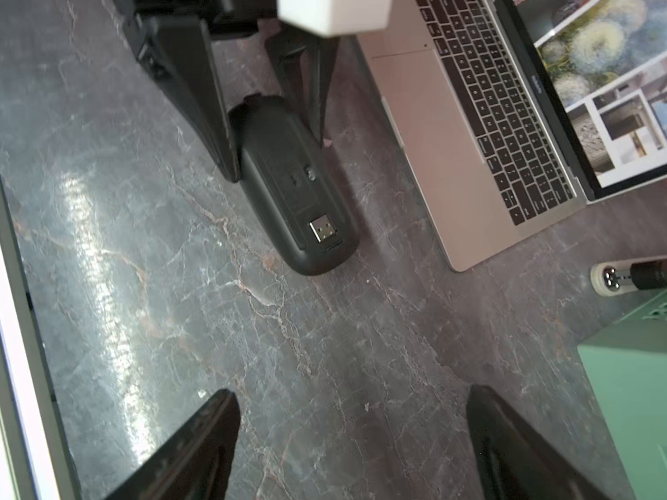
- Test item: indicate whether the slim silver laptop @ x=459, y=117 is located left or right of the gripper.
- Right.
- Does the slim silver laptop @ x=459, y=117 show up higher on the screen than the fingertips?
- Yes.
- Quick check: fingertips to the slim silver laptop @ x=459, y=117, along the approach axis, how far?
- Roughly 0.284 m.
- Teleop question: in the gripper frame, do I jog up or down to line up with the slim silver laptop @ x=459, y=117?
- Up.
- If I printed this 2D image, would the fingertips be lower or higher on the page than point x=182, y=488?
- Higher.
